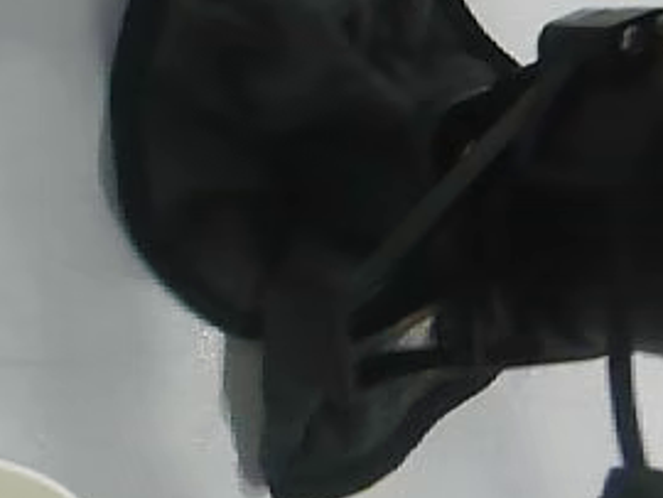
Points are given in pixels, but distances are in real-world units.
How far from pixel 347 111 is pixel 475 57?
48 mm

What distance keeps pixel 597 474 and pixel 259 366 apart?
0.122 metres

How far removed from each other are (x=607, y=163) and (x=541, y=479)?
152mm

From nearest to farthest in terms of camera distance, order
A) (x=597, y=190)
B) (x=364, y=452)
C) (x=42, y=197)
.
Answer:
(x=597, y=190) → (x=42, y=197) → (x=364, y=452)

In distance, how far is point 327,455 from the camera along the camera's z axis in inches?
12.58

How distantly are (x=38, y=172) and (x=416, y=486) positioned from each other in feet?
0.447

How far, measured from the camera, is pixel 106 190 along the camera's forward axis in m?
0.290

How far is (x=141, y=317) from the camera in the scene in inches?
11.66

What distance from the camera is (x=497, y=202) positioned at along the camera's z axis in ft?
0.854

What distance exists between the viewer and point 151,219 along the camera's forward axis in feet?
0.972

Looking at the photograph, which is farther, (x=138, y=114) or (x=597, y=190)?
(x=138, y=114)

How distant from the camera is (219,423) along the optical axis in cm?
31.0

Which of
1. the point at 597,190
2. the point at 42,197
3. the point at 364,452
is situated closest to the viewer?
the point at 597,190

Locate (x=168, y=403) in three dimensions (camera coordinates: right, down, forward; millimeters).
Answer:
(-39, 37, 301)

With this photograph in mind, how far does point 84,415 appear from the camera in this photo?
289 mm

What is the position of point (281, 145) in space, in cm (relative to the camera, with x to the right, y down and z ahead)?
(-1.3, -2.6, 31.4)

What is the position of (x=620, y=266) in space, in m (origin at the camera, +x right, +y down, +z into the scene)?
(0.052, 0.003, 0.240)

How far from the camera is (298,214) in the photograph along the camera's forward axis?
31.6cm

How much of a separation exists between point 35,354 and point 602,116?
13.2cm

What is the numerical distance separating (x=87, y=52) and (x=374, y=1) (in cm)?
8.1

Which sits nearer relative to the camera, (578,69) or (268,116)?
(578,69)

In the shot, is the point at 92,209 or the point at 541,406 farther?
the point at 541,406

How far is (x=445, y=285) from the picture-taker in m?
0.266
